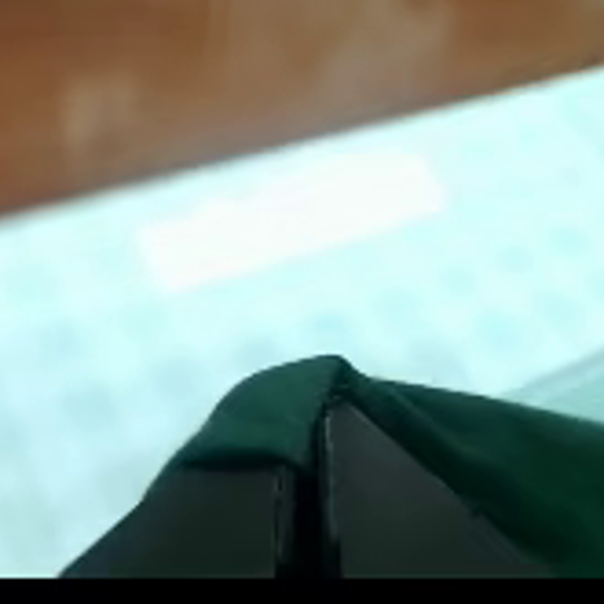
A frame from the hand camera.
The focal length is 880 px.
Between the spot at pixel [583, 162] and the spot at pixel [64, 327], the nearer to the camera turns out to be the spot at pixel [64, 327].
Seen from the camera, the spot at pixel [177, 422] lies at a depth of 29.3 in.
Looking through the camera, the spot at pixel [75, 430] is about 28.5 in away.
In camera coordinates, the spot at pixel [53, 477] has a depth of 27.3 in.
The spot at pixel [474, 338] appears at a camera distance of 33.7 in.
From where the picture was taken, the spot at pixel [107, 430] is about 28.7 in away.
